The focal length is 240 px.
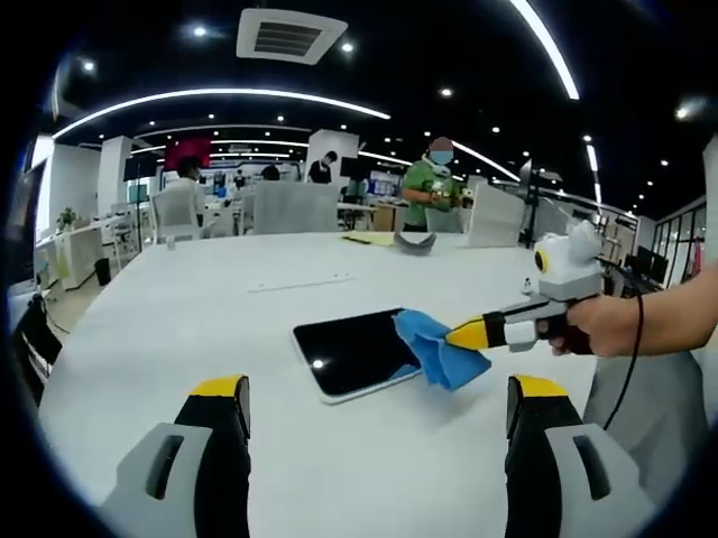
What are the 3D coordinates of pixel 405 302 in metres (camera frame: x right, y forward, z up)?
(0.072, 0.515, -0.060)

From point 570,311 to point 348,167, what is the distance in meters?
4.44

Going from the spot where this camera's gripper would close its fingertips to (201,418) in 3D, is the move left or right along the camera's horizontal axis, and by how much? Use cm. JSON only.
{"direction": "left", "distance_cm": 6.2}

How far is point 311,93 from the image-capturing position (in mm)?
3275

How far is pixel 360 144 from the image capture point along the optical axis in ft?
19.07

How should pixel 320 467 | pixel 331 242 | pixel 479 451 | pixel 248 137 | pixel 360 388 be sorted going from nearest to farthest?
pixel 320 467 → pixel 479 451 → pixel 360 388 → pixel 331 242 → pixel 248 137

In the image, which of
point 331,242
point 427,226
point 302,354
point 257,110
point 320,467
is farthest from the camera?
point 257,110

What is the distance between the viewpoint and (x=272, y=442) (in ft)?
0.57

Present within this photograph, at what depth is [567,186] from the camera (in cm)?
439.2

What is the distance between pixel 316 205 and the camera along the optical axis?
1189 mm

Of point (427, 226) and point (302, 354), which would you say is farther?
point (427, 226)

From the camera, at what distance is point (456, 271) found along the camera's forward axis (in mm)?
774

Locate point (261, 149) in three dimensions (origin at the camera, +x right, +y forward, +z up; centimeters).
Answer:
(-309.7, 549.5, 349.7)

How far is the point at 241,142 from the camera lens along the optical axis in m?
5.24

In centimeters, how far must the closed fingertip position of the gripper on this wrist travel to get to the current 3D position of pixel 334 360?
19.8

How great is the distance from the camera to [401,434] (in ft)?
0.68

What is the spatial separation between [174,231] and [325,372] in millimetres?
1824

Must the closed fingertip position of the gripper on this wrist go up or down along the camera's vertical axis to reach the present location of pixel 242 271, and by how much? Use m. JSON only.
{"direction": "up", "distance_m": 0.057}

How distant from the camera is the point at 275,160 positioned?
18.913 feet

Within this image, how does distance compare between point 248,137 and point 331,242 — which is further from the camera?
point 248,137

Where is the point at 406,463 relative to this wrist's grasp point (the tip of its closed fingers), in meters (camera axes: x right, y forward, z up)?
(0.035, 0.047, -0.128)

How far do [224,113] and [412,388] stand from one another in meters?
5.99

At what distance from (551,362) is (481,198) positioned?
102.9 cm

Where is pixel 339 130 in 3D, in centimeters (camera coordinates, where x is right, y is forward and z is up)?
(-86.4, 536.8, 375.3)

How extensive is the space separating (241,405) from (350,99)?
5072mm

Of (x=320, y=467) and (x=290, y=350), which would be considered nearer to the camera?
(x=320, y=467)

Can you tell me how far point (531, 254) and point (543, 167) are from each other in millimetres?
5025
